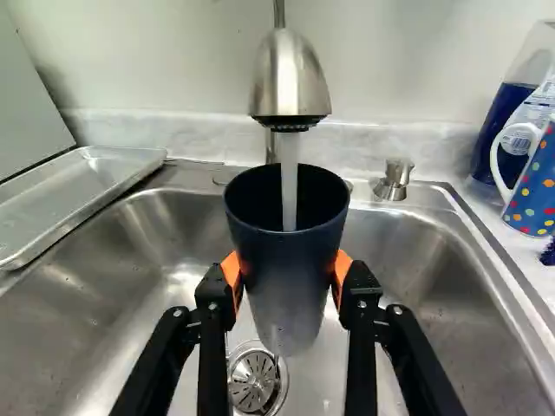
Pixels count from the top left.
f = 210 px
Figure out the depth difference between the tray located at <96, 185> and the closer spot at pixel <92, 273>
2.6 inches
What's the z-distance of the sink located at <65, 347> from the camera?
11.2 inches
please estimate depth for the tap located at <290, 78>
4.6 inches
